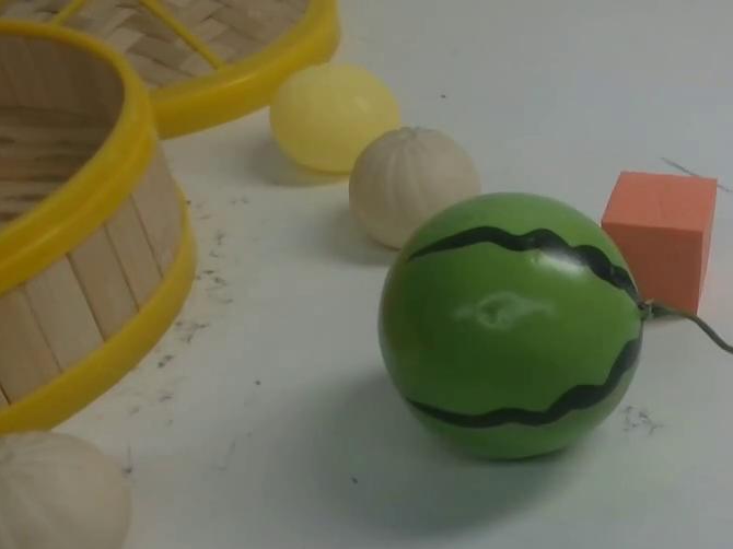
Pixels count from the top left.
Which way the green ball at pixel [511, 318] moves to reach the orange block at pixel [656, 222], left or right in the image: right.
Along the image's vertical axis, the orange block at pixel [656, 222] is displaced from the green ball at pixel [511, 318] in this direction: up.
